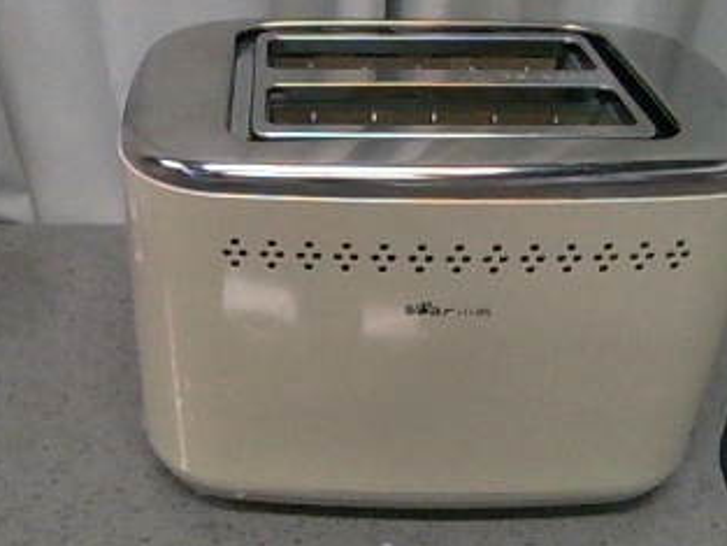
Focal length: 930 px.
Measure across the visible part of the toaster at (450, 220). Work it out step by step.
True span ≈ 21.6 cm
Opposite edges: (450, 22), (450, 505)
Span in pixels = 505 − 22 = 483 px
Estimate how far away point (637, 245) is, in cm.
33.0
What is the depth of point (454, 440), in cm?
37.8
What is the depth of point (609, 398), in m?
0.368
